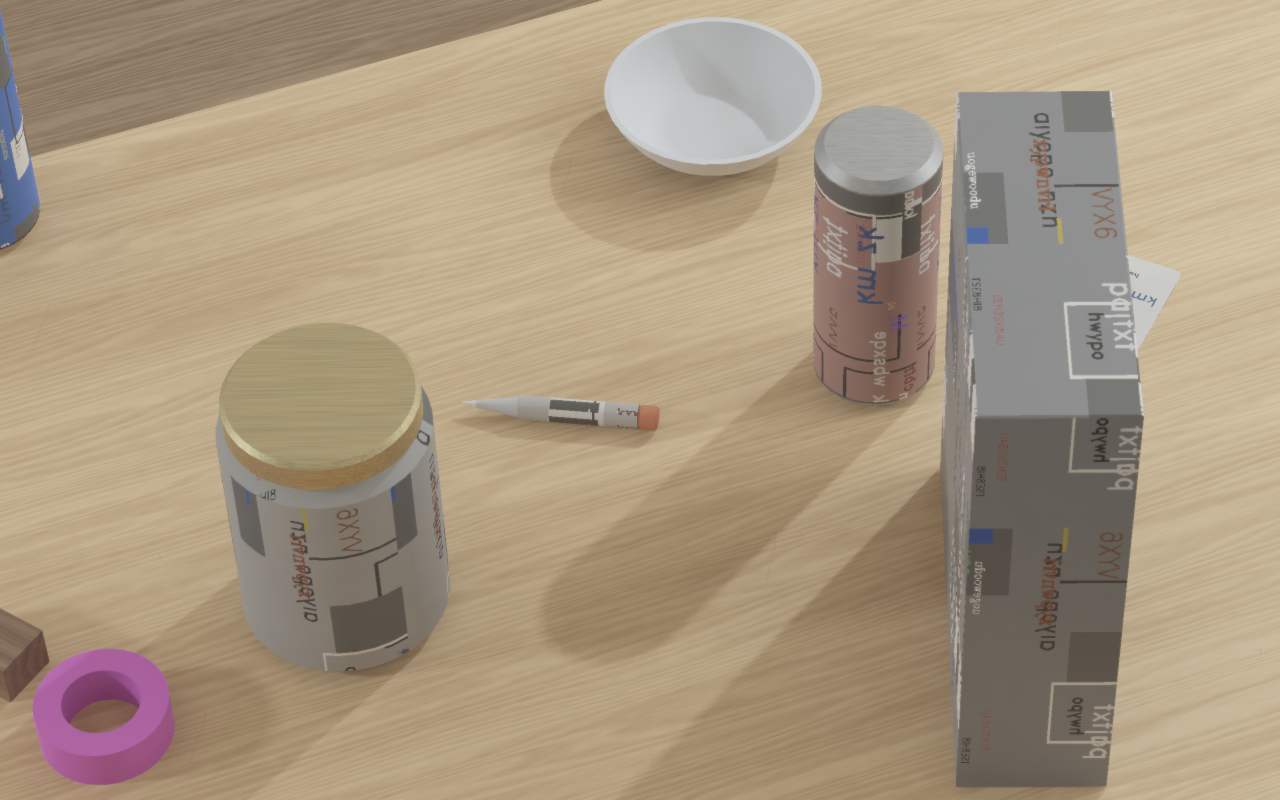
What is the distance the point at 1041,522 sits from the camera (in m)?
1.36

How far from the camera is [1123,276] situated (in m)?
1.36

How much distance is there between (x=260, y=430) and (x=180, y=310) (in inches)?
9.28

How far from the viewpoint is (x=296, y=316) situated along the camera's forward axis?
166.5cm

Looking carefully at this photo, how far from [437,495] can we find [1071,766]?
0.27 m

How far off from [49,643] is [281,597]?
113mm

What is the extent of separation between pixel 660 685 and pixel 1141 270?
31.5 centimetres

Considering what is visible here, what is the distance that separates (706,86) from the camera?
5.746 ft

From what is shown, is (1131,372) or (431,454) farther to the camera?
(431,454)

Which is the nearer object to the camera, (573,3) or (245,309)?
(245,309)

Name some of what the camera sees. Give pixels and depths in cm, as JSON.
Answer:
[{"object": "can", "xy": [876, 254], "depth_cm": 154.5}, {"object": "bowl", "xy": [713, 94], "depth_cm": 174.9}]

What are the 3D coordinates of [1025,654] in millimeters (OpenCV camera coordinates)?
(146, 96, 1414)

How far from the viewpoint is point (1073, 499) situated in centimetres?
134.9

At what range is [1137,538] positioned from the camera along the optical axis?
5.124 ft

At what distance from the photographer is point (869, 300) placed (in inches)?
61.62

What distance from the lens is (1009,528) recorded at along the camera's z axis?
1361mm

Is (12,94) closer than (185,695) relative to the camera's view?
No

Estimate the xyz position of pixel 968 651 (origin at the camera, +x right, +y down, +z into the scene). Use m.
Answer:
(0.124, 0.095, 1.414)
